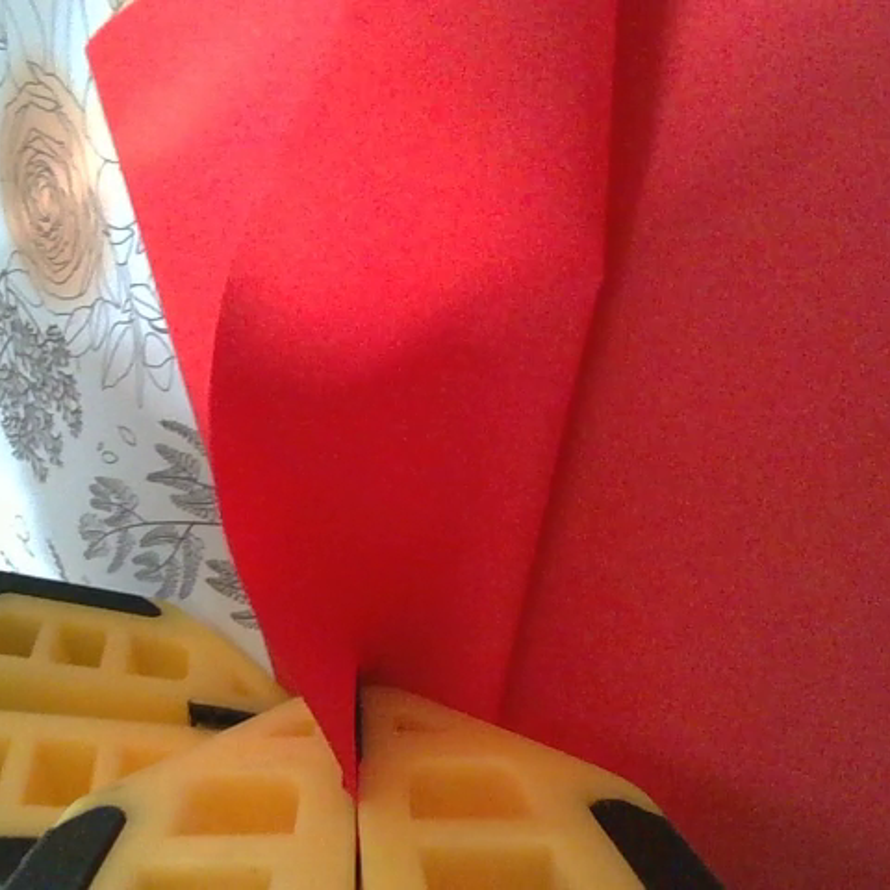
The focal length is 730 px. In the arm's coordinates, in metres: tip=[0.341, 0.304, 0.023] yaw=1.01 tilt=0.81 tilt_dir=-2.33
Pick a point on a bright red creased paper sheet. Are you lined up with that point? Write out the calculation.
Bright red creased paper sheet: at (368, 184)
Spot straight below the gripper: (403, 689)
Error right in the image: about 0.003 m
Error up in the image: about 0.065 m
Image right, in the arm's axes = (cos(yaw), sin(yaw)) = (cos(1.01), sin(1.01)) = (0.532, 0.847)
Image up, in the arm's axes = (-sin(yaw), cos(yaw)) = (-0.847, 0.532)
Move = error right * image right + error up * image up = 0.003 * (0.532, 0.847) + 0.065 * (-0.847, 0.532) = (-0.053, 0.037) m
Target = tip + move = (0.341, 0.304) + (-0.053, 0.037) = (0.288, 0.341) m
Distance to move = sqrt((-0.053)^2 + 0.037^2) = 0.065 m
Lined up (within 0.02 m)? 0.065 >= 0.02, so no
